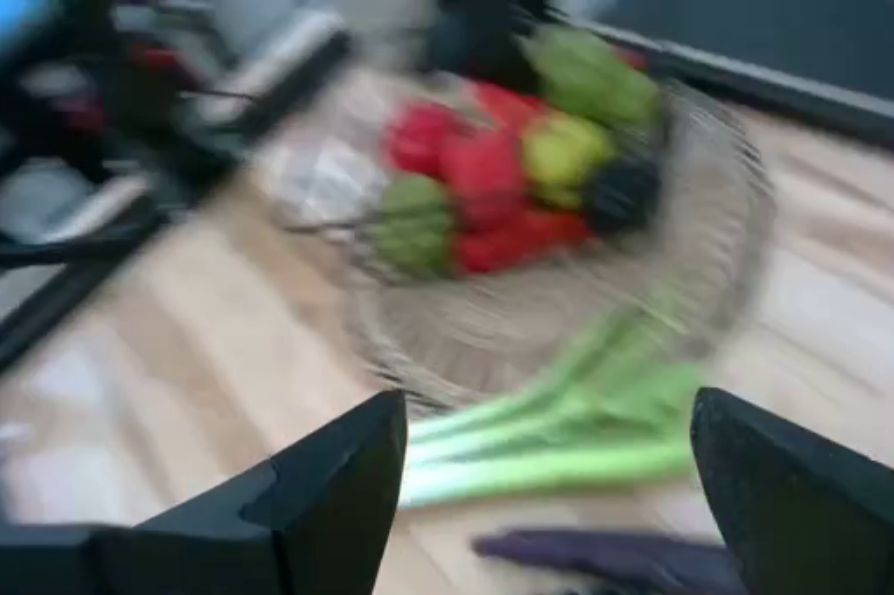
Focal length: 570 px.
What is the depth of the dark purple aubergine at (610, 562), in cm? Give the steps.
Physical size ≈ 2.8 cm
Endpoints: (607, 580), (618, 530)
Size in the image = √((618 − 607)² + (580 − 530)²) = 51 px
Depth = focal length × physical size / size in the image = 570 × 2.8 / 51 = 31.3 cm
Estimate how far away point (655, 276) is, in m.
0.440
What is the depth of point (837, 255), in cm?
39.9
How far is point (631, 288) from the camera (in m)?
0.442
